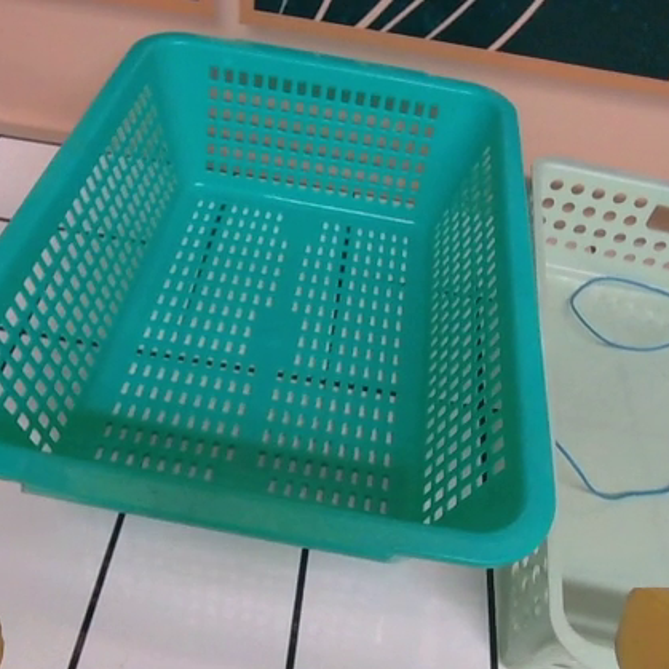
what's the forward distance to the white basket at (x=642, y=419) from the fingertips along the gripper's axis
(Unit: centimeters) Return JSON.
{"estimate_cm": 28.7}

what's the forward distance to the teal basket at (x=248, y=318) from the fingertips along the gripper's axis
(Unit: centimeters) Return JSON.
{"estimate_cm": 32.9}

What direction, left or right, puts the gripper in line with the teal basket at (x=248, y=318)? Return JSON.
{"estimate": "left"}

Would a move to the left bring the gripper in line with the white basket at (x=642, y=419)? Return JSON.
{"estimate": false}

